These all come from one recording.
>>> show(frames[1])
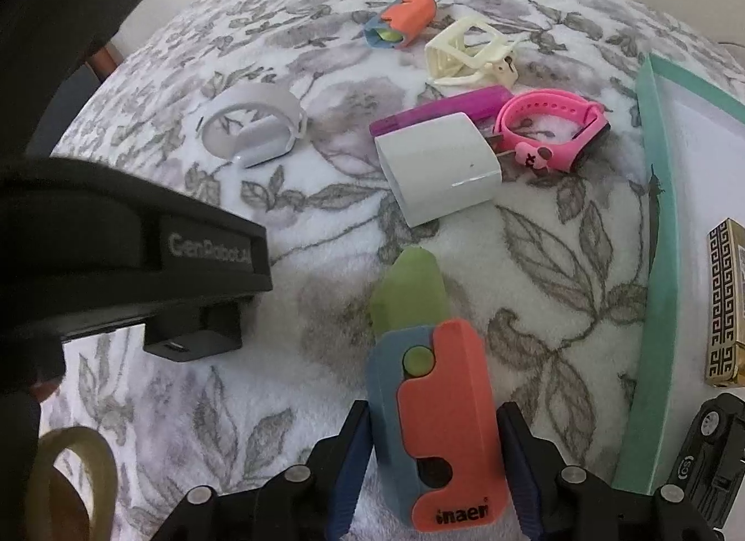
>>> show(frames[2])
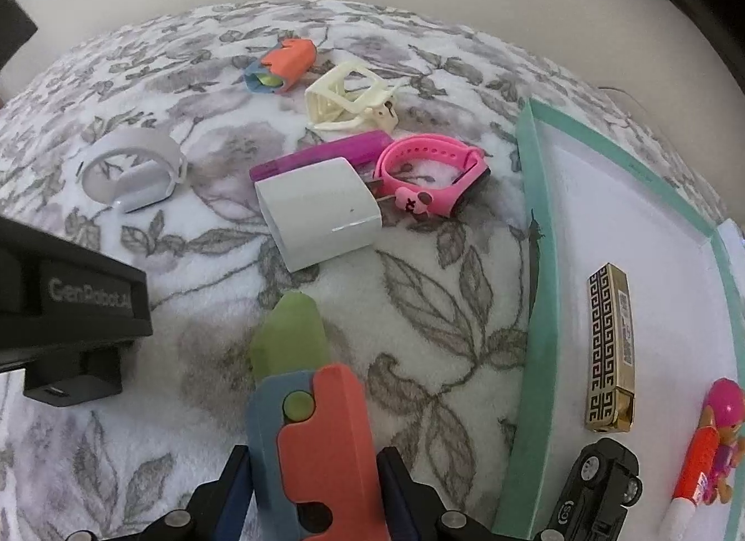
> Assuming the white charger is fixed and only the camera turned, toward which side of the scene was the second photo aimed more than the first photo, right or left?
Right
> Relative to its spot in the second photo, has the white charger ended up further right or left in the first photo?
Right
